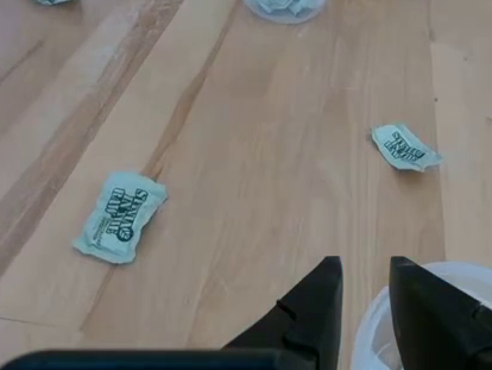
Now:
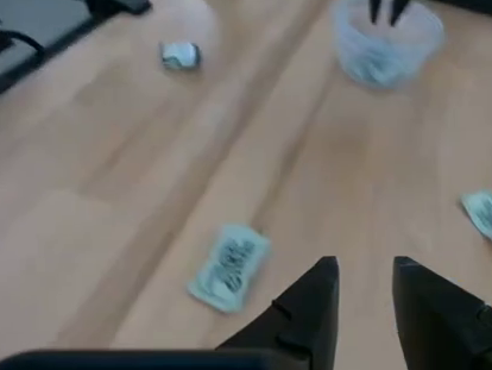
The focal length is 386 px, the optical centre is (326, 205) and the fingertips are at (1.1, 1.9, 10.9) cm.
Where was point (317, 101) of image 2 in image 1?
[218, 38]
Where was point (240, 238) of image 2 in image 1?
[130, 186]
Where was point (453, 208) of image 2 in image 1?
[362, 141]
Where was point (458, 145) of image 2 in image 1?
[368, 78]
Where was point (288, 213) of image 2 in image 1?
[186, 157]
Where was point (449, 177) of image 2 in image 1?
[359, 111]
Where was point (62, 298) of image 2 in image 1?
out of view
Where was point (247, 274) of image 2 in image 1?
[139, 223]
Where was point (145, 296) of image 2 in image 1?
[22, 257]
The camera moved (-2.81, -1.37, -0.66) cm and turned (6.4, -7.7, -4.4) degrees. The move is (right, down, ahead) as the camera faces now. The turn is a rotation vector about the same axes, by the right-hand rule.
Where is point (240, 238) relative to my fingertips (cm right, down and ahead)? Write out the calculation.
Match in image 1: (130, 186)
Lens distortion: small
Corrected for the turn = (130, 186) rotated by (-6.4, 7.7, 4.4) degrees = (192, 217)
Shift in x = 192 − 240 = -48 px
Pixels from centre = 192 − 326 = -134 px
Depth = (focal length × move right − pixels from centre × move ahead) / shift = (386 × (-2.81) − (-134) × (-0.66)) / (-48) = (-1084.66 − 88.44) / (-48) = -1173.1 / (-48) = 24.4 cm
Right of the camera = (x − centre x) × depth / focal length = (240 − 326) × 24.4 / 386 = -5.4 cm
Down from the camera = (y − centre y) × depth / focal length = (238 − 205) × 24.4 / 386 = 2.1 cm
Offset = (right, down, depth) − fingertips = (-5.4, 2.1, 24.4) − (1.1, 1.9, 10.9) = (-6.5, 0.2, 13.5) cm
Between the fingers? no
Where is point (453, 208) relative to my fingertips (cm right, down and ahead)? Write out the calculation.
Match in image 1: (362, 141)
Lens distortion: small
Corrected for the turn = (362, 141) rotated by (-6.4, 7.7, 4.4) degrees = (418, 189)
Shift in x = 418 − 453 = -35 px
Pixels from centre = 418 − 326 = 92 px
Depth = (focal length × move right − pixels from centre × move ahead) / shift = (386 × (-2.81) − 92 × (-0.66)) / (-35) = (-1084.66 − (-60.72)) / (-35) = -1023.94 / (-35) = 29.3 cm
Right of the camera = (x − centre x) × depth / focal length = (453 − 326) × 29.3 / 386 = 9.6 cm
Down from the camera = (y − centre y) × depth / focal length = (208 − 205) × 29.3 / 386 = 0.2 cm
Offset = (right, down, depth) − fingertips = (9.6, 0.2, 29.3) − (1.1, 1.9, 10.9) = (8.5, -1.7, 18.4) cm
Between the fingers? no
